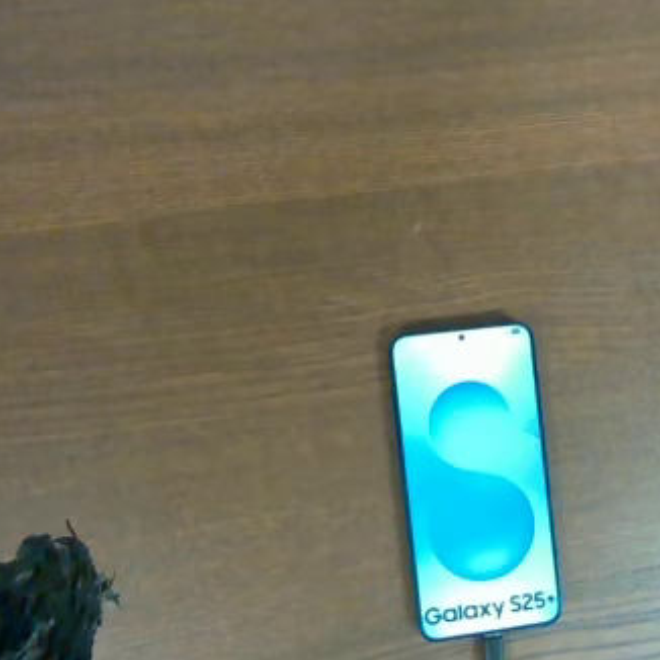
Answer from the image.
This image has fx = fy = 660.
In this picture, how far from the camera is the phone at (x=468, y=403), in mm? 339 mm
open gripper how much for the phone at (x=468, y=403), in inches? 2.9 in
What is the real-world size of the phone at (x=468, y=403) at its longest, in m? 0.157 m
